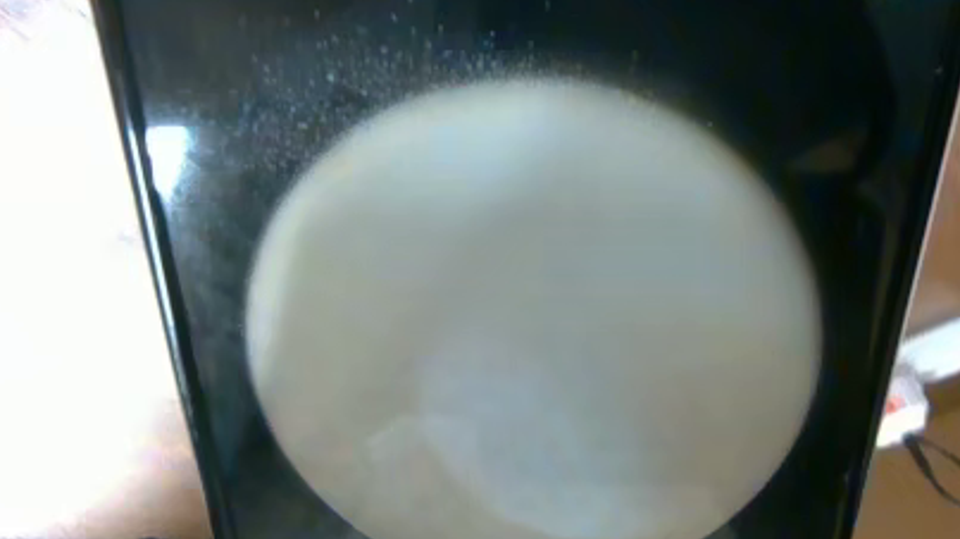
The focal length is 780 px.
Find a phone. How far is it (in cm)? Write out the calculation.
Location: (532, 327)
Edges: (167, 326), (901, 326)
Size in pixels = 901 − 167 = 734 px
Real size ≈ 7.1 cm
Distance from the camera = focal length × real size / size in pixels = 780 × 7.1 / 734 = 7.5 cm
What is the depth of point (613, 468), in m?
0.08
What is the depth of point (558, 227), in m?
0.07
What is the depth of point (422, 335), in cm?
7.4
